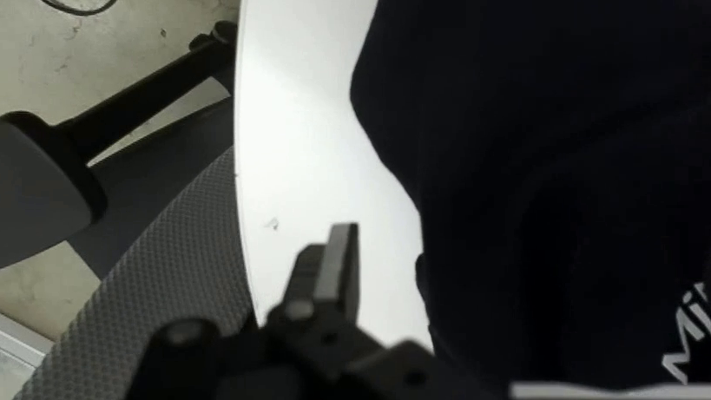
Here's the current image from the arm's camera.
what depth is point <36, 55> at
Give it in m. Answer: 1.376 m
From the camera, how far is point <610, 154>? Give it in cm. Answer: 19.0 cm
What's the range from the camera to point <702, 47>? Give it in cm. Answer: 17.6 cm
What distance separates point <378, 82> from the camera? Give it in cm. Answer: 22.5 cm
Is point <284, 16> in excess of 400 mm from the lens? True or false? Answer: false
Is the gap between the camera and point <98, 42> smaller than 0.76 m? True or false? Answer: false
